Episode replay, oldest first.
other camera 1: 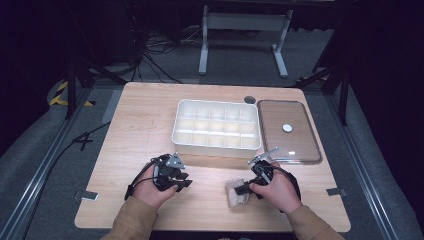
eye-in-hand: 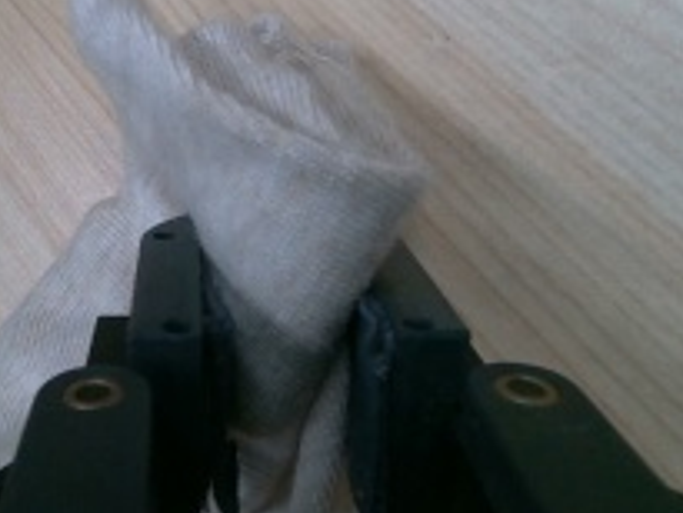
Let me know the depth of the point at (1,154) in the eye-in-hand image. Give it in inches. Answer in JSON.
{"result_in": 5.6}
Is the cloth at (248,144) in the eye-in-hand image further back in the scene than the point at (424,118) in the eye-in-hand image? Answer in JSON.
{"result": false}
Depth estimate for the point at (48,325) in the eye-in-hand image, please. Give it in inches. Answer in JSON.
{"result_in": 4.1}
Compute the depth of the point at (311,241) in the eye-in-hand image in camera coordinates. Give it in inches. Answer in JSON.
{"result_in": 3.2}
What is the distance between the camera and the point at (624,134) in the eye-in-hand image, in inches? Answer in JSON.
{"result_in": 4.4}
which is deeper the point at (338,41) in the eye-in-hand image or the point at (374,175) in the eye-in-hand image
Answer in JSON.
{"result": "point at (338,41) in the eye-in-hand image"}
